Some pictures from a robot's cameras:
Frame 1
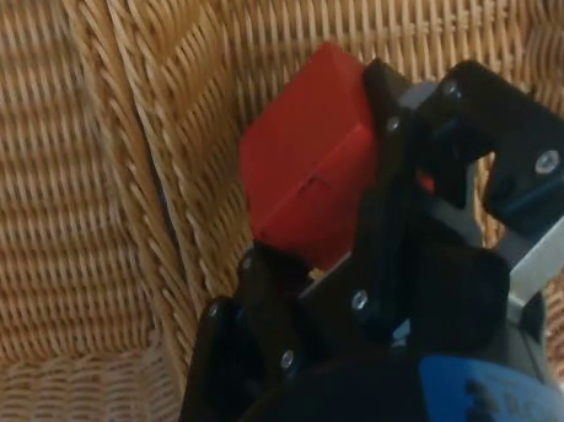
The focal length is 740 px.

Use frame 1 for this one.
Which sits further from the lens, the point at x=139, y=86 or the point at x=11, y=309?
the point at x=11, y=309
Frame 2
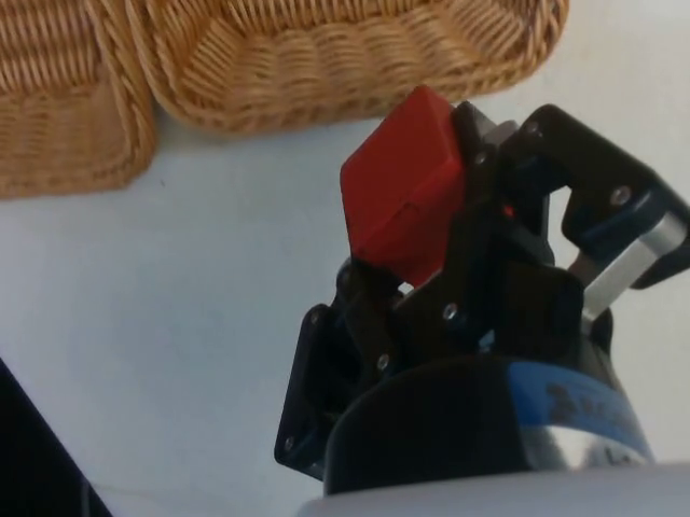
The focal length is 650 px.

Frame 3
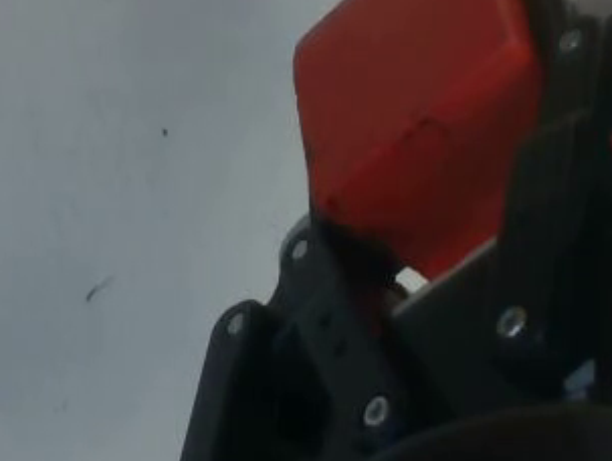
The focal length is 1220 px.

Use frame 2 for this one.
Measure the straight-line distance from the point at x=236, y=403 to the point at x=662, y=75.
39.0 cm
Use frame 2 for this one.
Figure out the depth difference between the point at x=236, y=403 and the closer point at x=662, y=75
18.1 cm
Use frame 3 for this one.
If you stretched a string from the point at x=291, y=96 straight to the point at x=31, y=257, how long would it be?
12.2 cm
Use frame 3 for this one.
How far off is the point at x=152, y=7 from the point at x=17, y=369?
18.1 cm
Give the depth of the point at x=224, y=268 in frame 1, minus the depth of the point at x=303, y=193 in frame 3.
-10.2 cm
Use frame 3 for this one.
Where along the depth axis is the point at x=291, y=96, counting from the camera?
41.7 cm
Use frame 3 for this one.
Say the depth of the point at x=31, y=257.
46.3 cm
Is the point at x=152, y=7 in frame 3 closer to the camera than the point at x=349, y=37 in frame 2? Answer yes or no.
no
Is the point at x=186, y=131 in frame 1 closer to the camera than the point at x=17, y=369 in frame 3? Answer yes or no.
yes
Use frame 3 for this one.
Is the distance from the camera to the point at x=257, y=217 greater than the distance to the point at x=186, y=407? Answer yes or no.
no
